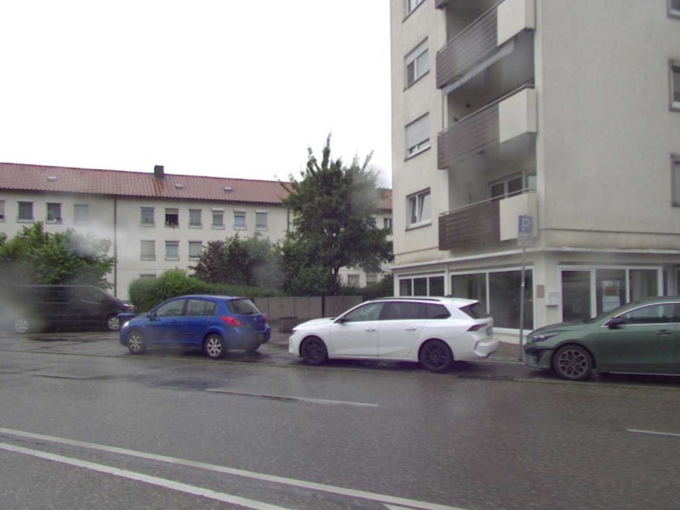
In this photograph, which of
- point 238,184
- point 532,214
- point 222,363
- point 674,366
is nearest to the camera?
point 674,366

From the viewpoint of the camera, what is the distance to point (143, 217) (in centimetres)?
4471

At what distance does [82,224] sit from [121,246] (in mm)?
3208

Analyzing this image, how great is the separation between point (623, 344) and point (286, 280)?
68.0ft

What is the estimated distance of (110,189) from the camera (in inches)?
1761

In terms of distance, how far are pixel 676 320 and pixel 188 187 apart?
43.4 m

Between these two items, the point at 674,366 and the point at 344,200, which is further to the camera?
the point at 344,200

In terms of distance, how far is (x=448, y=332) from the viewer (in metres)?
10.8

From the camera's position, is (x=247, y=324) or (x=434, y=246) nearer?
(x=247, y=324)

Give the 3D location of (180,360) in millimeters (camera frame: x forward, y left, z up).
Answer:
(13668, 3945, -2543)

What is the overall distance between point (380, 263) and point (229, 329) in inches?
723

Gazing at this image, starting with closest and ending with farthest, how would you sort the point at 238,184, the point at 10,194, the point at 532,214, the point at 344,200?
the point at 532,214 < the point at 344,200 < the point at 10,194 < the point at 238,184

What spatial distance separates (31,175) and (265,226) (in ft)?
62.2

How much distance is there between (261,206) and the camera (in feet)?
159

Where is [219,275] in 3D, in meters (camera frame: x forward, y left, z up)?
(28.25, 6.15, -1.01)

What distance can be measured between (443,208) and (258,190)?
33.7 metres

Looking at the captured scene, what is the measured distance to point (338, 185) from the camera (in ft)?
99.3

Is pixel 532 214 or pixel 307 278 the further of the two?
pixel 307 278

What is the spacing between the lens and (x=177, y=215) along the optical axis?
45701 millimetres

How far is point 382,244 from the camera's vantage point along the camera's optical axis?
1231 inches

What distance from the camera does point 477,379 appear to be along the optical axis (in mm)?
10458

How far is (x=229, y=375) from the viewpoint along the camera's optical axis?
13.2 metres

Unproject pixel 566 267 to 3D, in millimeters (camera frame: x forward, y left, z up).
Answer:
(15140, -6043, -331)
